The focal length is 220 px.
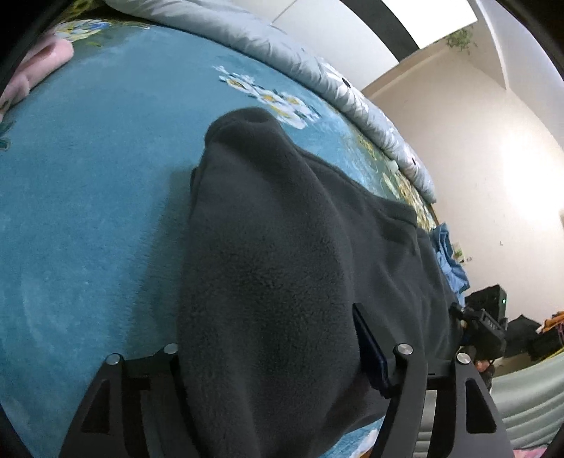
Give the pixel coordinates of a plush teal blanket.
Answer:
[88,197]

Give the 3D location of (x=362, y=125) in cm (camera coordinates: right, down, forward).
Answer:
(26.2, -40.6, 61.0)

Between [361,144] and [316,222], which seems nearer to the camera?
[316,222]

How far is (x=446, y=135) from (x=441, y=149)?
223 mm

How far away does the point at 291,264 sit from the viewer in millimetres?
86

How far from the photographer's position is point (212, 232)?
0.083 m

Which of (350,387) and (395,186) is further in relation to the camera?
(395,186)

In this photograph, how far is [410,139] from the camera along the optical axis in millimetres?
2343

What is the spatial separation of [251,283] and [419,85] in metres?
3.834

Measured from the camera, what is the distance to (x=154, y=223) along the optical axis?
12.2cm

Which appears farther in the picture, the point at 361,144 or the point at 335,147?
the point at 361,144

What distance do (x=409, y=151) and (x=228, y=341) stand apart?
3.428 ft

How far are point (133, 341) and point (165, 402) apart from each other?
0.062 metres

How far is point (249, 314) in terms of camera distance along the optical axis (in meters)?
0.075

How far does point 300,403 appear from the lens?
6.6 cm

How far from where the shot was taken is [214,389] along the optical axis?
5.7 centimetres

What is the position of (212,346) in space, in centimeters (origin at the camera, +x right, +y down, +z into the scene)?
(-2.4, 3.4, 6.5)

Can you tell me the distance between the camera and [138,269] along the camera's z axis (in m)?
0.105
